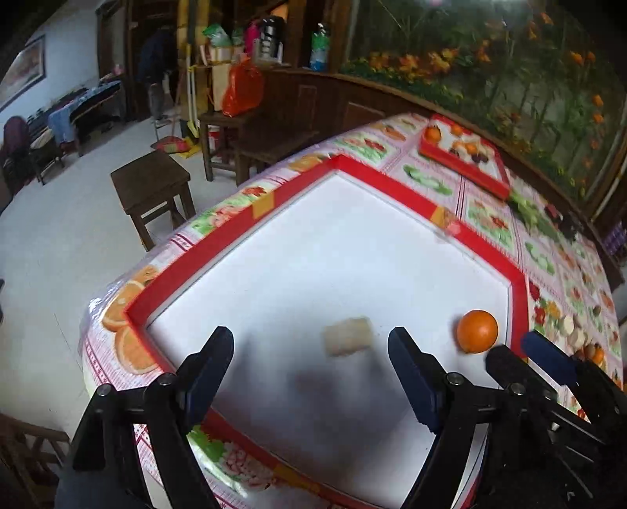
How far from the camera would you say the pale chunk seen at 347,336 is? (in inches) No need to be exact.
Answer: The pale chunk seen at 347,336 sits about 6in away.
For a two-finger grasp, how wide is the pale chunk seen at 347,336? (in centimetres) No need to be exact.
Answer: Maybe 2cm.
